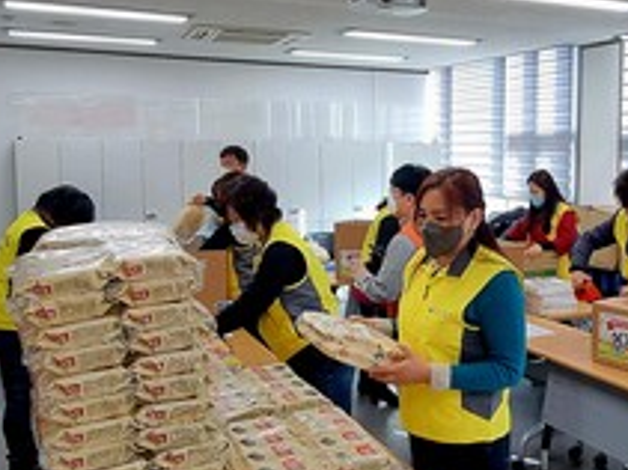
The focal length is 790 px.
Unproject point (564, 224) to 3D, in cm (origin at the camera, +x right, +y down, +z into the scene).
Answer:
(199, -8, 597)

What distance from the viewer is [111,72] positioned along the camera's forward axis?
28.6ft

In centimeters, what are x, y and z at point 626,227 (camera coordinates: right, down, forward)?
(186, -4, 440)

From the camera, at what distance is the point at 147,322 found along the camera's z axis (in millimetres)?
1373

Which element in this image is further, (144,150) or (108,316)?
(144,150)

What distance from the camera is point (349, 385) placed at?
359cm

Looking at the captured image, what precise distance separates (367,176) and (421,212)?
23.1ft

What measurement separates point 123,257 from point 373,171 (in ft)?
26.3

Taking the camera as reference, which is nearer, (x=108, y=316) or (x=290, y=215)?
(x=108, y=316)

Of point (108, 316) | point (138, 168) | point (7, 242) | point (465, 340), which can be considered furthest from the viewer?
point (138, 168)

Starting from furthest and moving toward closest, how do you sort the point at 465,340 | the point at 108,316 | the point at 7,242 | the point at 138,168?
the point at 138,168 > the point at 7,242 > the point at 465,340 > the point at 108,316

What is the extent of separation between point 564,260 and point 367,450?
15.4 ft

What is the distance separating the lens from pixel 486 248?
2189mm

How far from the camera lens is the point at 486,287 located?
2.11 metres

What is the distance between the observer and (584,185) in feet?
23.9

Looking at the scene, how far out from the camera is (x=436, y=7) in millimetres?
5440

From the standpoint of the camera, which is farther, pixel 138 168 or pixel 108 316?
pixel 138 168

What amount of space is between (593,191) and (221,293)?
388 cm

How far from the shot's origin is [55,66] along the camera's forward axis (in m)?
8.61

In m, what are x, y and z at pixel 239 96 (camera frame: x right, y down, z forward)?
(-0.76, -1.57, 9.12)

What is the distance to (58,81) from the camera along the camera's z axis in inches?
340

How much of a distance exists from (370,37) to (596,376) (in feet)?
14.2

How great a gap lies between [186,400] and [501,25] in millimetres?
5418
